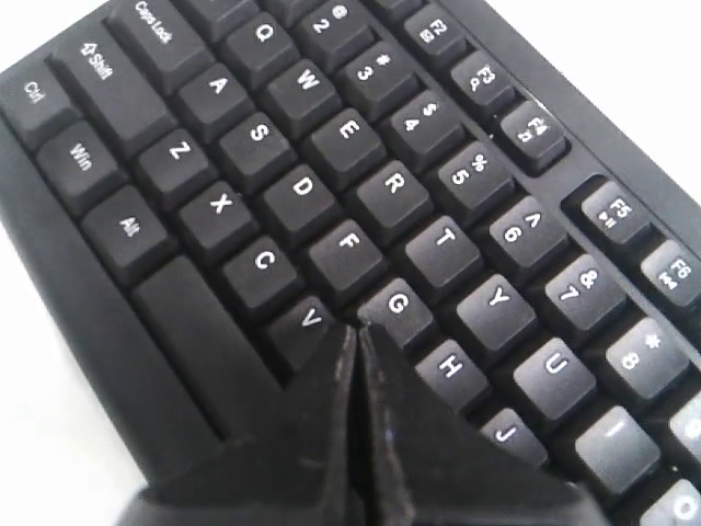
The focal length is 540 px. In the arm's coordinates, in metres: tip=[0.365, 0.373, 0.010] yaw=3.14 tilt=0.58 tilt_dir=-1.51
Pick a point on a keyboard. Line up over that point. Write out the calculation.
Keyboard: pixel (237, 175)
Spot straight below the gripper: (356, 392)
Error right in the image ≈ -0.031 m
Error up in the image ≈ 0.053 m
Image right, in the arm's axes = (cos(yaw), sin(yaw)) = (cos(3.14), sin(3.14)) = (-1.000, 0.002)
Image up, in the arm's axes = (-sin(yaw), cos(yaw)) = (-0.002, -1.000)
Move = error right × image right + error up × image up = -0.031 × (-1.000, 0.002) + 0.053 × (-0.002, -1.000) = (0.031, -0.053) m
New position = tip + move = (0.365, 0.373) + (0.031, -0.053) = (0.396, 0.320) m
Length of the move = √(0.031² + (-0.053)²) = 0.061 m
Lined up before moving (within 0.02 m)? 0.061 ≥ 0.02, so no
